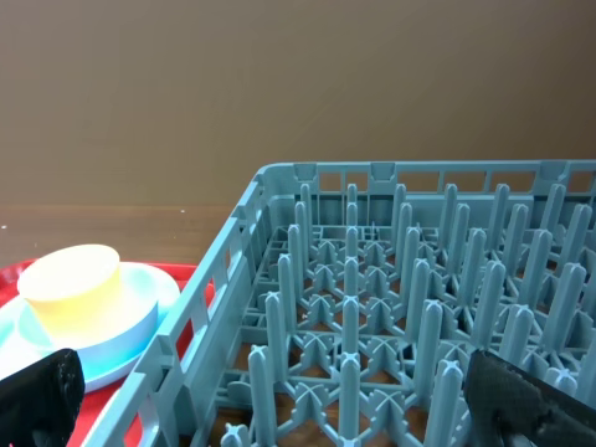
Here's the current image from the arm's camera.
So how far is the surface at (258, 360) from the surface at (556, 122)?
0.534 m
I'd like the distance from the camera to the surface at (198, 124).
0.605 m
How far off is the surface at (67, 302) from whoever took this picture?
0.288 m
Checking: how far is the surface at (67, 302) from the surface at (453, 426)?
0.274 m
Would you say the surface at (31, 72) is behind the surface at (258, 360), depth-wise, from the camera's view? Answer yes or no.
yes
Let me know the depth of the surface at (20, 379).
0.071 m
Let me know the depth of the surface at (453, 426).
0.244 m
